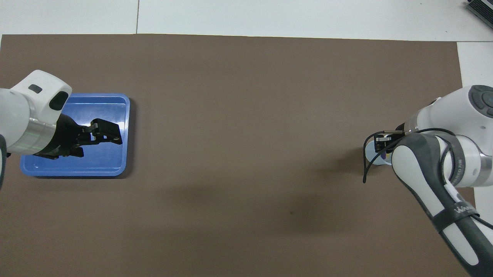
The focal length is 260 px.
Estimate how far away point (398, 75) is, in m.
0.926
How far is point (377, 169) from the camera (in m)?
0.870
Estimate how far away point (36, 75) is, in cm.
41.3
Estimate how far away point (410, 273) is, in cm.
82.4
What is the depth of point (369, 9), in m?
0.960
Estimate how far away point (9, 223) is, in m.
0.823
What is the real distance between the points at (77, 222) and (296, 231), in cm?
68.9
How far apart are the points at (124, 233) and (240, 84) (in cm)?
61.0
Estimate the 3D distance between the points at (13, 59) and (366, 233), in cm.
133.5
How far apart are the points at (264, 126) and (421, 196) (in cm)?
52.0
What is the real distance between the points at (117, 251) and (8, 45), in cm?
81.9
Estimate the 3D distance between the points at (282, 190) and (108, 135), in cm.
54.7
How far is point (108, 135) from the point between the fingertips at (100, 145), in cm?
9.7
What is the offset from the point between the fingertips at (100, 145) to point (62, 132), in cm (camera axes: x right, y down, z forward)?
2.1, -2.5, -15.0
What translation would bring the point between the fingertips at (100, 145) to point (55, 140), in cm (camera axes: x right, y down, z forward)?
1.6, -1.3, -16.0
